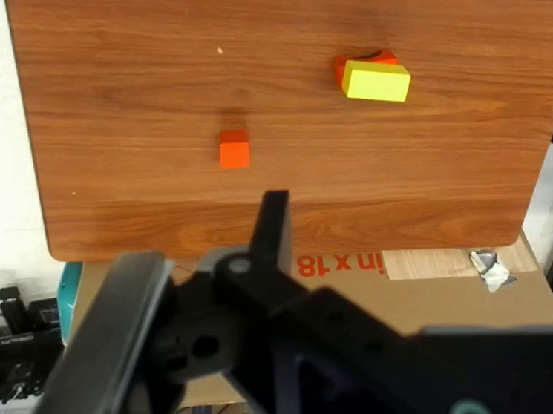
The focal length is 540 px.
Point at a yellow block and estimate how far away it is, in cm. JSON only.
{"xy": [372, 81], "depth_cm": 54.6}
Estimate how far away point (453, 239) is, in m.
0.741
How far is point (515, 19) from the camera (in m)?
0.590
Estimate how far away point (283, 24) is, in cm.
54.4
